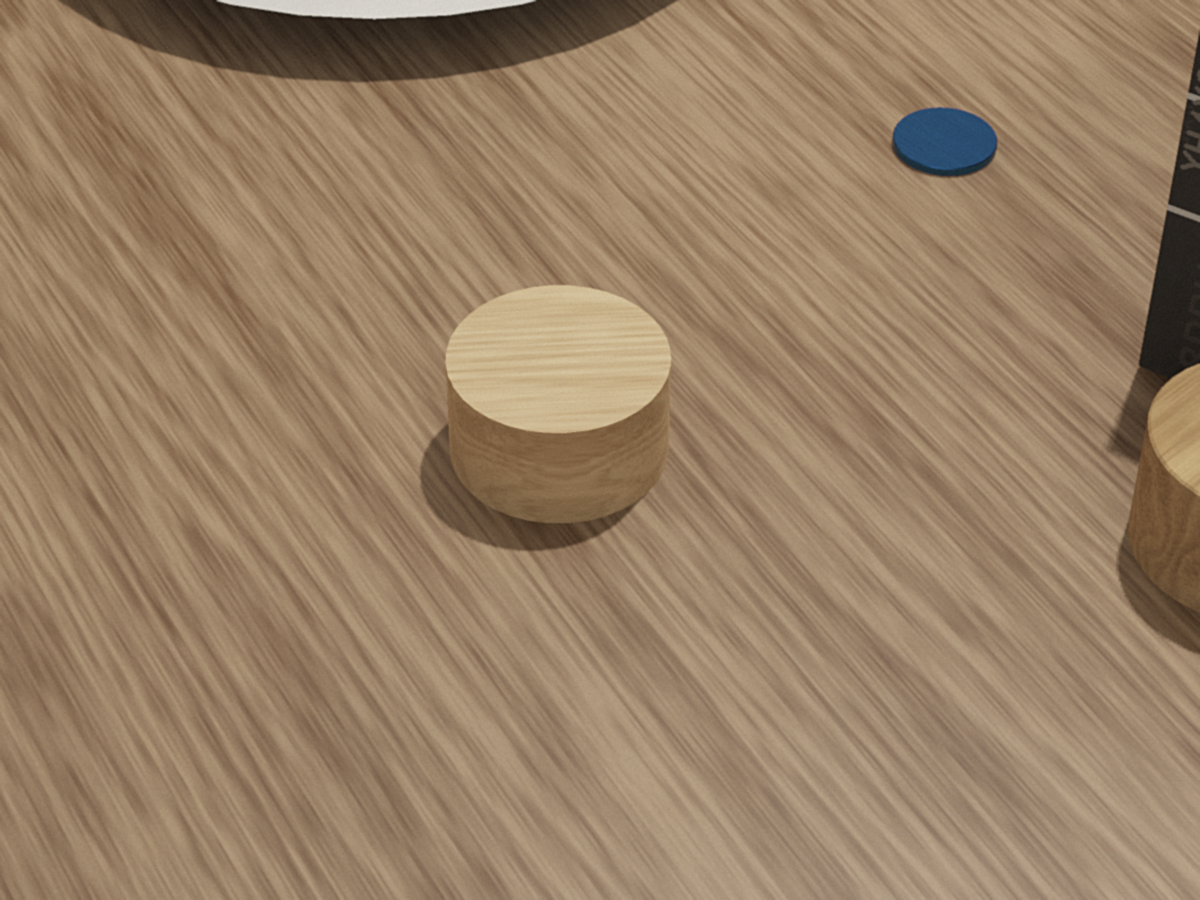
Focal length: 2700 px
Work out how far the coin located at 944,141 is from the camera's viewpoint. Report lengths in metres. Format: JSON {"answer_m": 0.542}
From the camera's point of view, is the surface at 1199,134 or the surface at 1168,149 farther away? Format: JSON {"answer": "surface at 1168,149"}
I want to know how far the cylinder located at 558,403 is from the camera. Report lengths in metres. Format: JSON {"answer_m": 0.456}
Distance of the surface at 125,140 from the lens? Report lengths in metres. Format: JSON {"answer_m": 0.545}
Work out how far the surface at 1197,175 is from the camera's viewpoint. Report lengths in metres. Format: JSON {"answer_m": 0.462}
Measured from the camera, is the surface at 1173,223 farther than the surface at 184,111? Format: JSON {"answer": false}
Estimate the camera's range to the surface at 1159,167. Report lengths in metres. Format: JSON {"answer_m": 0.539}
